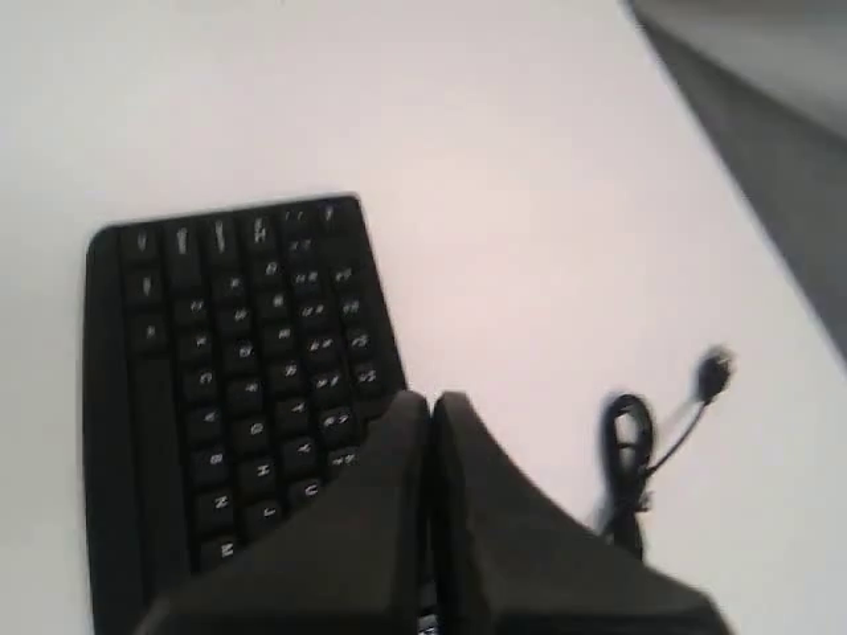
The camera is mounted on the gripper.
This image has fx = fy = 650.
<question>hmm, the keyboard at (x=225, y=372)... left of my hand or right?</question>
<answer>left</answer>
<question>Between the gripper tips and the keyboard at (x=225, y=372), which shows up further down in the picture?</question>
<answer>the gripper tips</answer>
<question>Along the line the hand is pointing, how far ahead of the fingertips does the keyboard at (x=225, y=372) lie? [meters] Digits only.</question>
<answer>0.177</answer>
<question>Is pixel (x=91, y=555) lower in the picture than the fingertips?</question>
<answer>yes</answer>
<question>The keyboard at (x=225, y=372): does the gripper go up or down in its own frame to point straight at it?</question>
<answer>down</answer>
